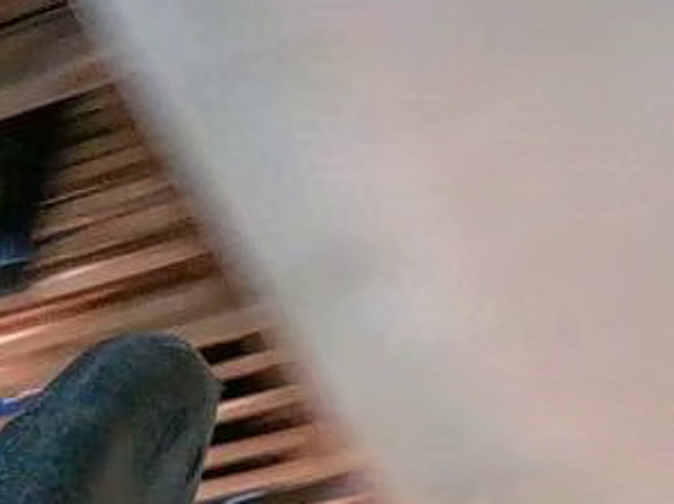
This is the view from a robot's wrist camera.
| the surface at 109,407 distance from lens | 0.080m |
| camera range to the surface at 288,127 | 0.398m |
| the surface at 297,177 depth estimate | 0.420m |
| the surface at 313,93 camera range | 0.385m |
| lens-to-surface at 202,387 distance | 0.102m |
| closer to viewer the surface at 254,23 vs the surface at 93,367 | The surface at 93,367 |
